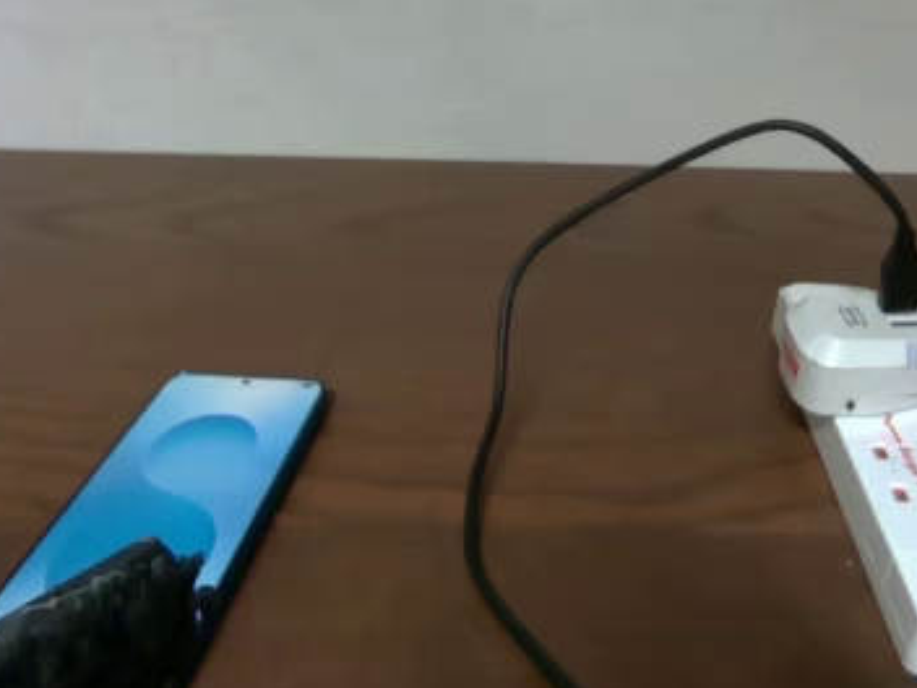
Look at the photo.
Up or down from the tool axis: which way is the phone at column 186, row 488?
For pointing at the phone at column 186, row 488, the required vertical shift in the gripper frame is down.
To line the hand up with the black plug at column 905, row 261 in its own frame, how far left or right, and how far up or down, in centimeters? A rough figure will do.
Aligning the claw with the black plug at column 905, row 261 in the tool frame takes 13 centimeters to the right and 6 centimeters down.
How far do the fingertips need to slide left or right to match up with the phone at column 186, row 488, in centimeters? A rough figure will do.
The horizontal offset in the image from the tool tip to the phone at column 186, row 488 is 15 centimeters to the left.
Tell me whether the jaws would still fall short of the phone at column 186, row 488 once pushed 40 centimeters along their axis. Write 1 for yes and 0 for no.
0
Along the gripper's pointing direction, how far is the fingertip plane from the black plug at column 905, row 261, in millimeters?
Along the tool axis, the black plug at column 905, row 261 sits beyond the tool tip by 243 millimeters.
